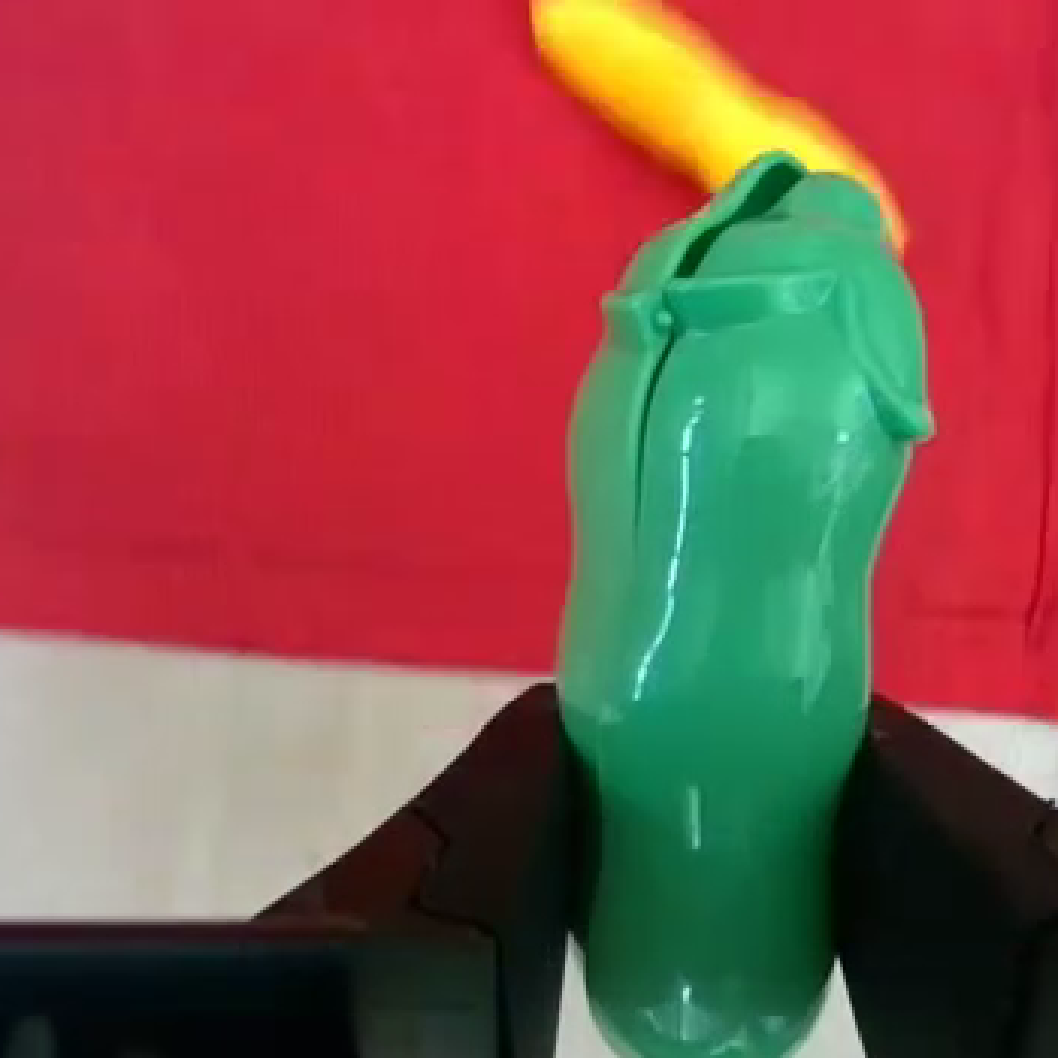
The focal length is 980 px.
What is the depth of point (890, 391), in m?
0.08
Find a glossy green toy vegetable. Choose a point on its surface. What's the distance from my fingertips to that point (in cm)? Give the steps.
Where the fingertips would meet: pixel (663, 725), depth ≈ 11.0 cm
Glossy green toy vegetable: pixel (733, 545), depth ≈ 7.7 cm
Forward = object depth − fingertip depth = 7.7 − 11.0 = -3.3 cm
Right of the fingertips ≈ 0.2 cm
Down from the fingertips ≈ -2.0 cm
Total distance = √(forward² + right² + down²) = √((-3.3)² + 0.2² + (-2.0)²) = 3.9 cm
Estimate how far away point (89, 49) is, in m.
0.14
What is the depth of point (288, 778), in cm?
14.5
